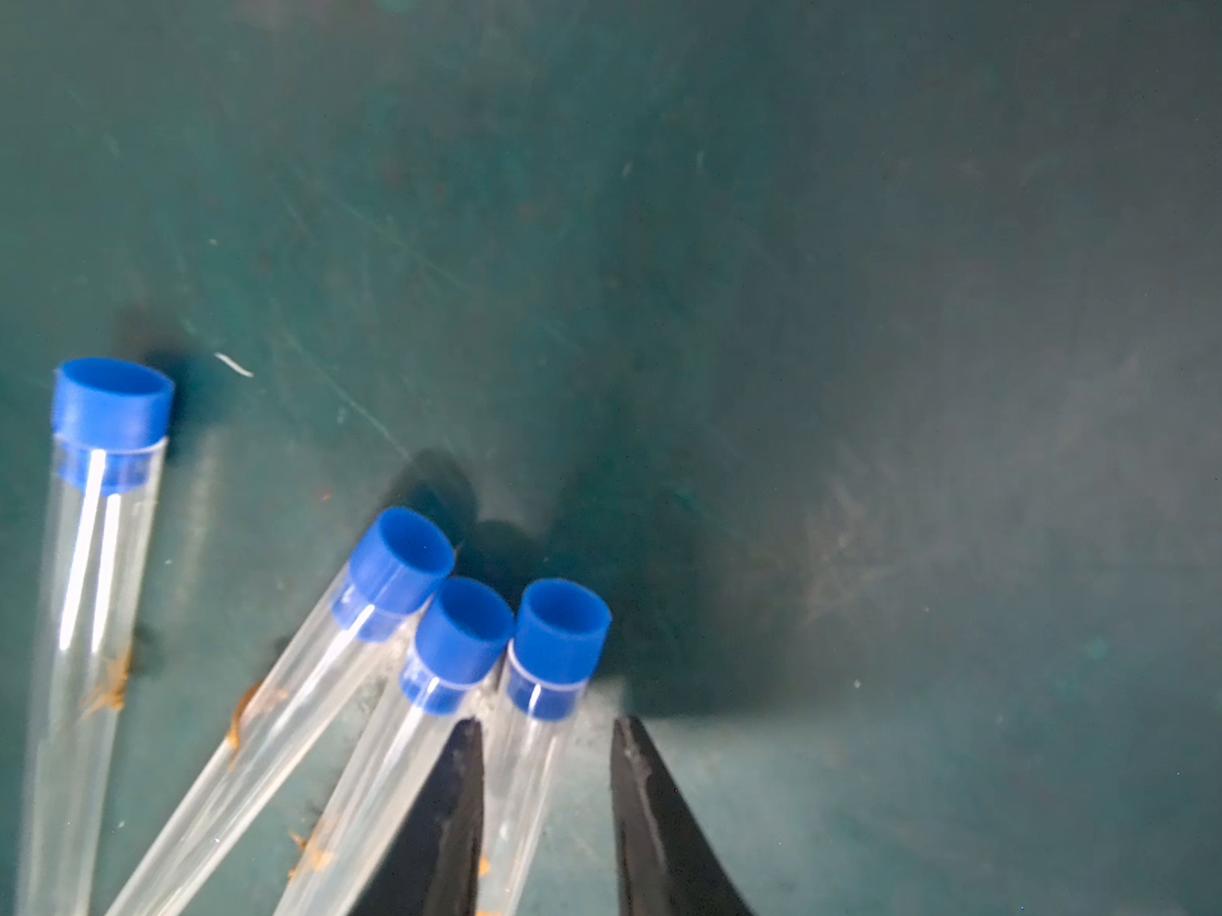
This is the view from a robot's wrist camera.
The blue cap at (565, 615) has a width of 15 millimeters.
